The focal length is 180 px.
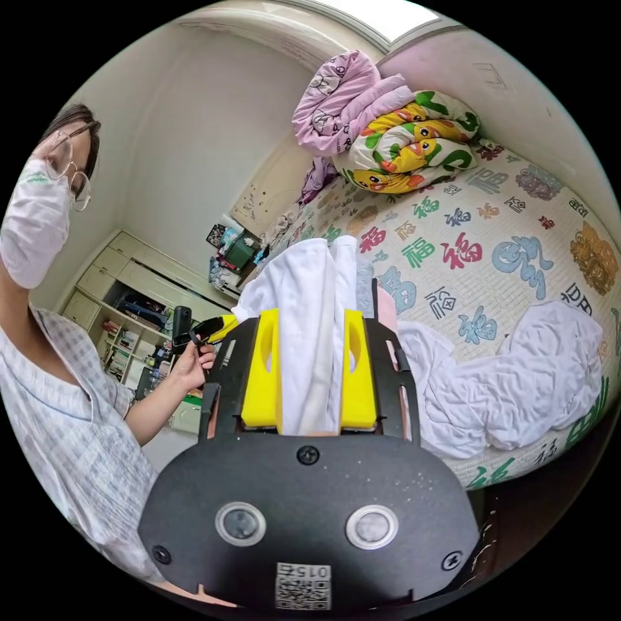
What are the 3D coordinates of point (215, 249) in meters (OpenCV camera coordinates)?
(-1.978, -1.375, 3.250)

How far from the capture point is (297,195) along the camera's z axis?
256.2 cm

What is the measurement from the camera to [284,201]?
2.631 m

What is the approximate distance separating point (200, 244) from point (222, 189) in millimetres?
1252

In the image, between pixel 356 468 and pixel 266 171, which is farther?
pixel 266 171

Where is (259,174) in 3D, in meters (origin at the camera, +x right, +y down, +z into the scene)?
(-0.840, -2.229, 2.272)

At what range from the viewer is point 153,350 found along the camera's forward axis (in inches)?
114.08

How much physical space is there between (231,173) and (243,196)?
45.2cm

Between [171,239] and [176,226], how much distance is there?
0.357 meters

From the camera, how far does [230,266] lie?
10.902 feet

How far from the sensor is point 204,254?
3.319 meters

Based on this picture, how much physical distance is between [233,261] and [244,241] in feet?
1.494

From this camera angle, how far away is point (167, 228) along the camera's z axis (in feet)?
8.870

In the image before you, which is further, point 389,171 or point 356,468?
point 389,171

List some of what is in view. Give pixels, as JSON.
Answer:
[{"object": "bedspread", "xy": [517, 213]}, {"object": "shirt", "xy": [310, 304]}, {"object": "crumpled white garment", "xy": [517, 388]}]

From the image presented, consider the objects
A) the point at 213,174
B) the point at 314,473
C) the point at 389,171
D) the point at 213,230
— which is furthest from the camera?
the point at 213,230

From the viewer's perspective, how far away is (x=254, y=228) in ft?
9.818

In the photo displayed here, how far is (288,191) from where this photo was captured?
2.512 meters
